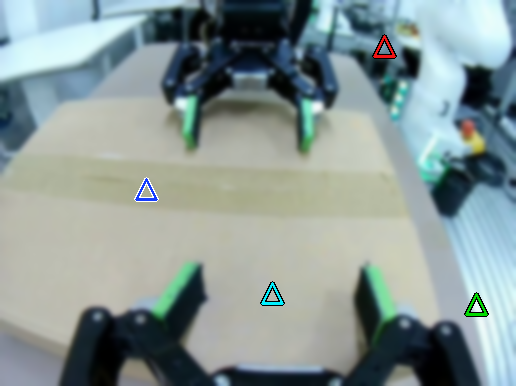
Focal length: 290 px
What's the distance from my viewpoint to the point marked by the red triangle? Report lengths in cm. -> 129.0 cm.
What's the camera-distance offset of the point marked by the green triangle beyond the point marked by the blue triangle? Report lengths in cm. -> 14.8 cm.
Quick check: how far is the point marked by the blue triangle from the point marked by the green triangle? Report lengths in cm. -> 45.8 cm.
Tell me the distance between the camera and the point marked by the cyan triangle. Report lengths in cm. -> 14.7 cm.
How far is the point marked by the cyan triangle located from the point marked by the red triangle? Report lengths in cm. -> 159.1 cm.
